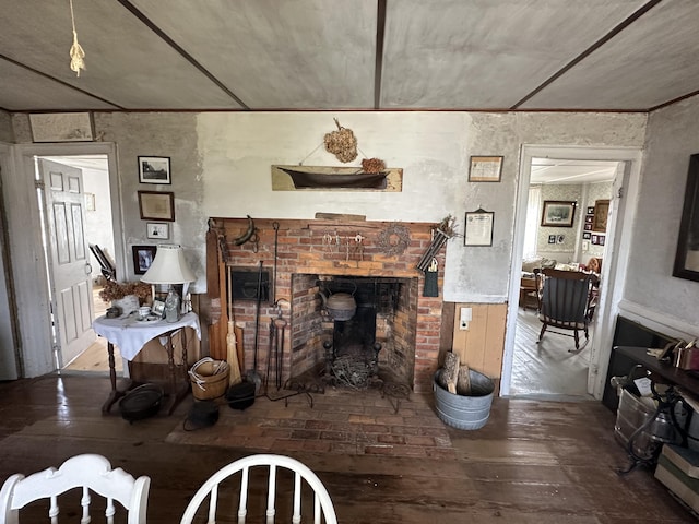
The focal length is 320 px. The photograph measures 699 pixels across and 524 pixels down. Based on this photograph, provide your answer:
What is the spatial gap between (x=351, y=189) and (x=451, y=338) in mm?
1507

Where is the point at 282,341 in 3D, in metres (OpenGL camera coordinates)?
(-0.59, -0.70, -2.81)

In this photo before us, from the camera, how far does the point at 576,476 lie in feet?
6.31

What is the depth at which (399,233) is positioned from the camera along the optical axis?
260 cm

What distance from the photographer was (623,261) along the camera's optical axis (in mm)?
2551

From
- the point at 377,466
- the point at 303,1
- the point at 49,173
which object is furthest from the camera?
the point at 49,173

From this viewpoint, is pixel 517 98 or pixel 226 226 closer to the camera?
pixel 517 98

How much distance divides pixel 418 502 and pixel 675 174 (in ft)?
8.87

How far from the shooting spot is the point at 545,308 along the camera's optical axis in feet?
12.6

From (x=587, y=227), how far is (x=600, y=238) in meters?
0.44

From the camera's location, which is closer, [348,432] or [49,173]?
[348,432]

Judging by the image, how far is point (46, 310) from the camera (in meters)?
2.90

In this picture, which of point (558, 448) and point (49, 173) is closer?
point (558, 448)

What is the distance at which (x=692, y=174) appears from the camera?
204 centimetres

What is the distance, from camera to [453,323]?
8.77 ft

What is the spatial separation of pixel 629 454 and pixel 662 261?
1.32 m

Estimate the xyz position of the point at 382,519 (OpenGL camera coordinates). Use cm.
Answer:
(17, -132, -163)

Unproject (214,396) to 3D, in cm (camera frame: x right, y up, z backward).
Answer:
(-109, -109, -257)

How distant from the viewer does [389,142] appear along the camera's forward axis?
247 centimetres

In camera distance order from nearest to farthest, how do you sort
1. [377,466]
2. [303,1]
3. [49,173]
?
[303,1] → [377,466] → [49,173]

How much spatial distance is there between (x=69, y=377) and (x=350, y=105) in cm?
347

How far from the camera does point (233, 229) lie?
8.75ft

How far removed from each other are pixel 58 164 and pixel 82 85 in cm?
142
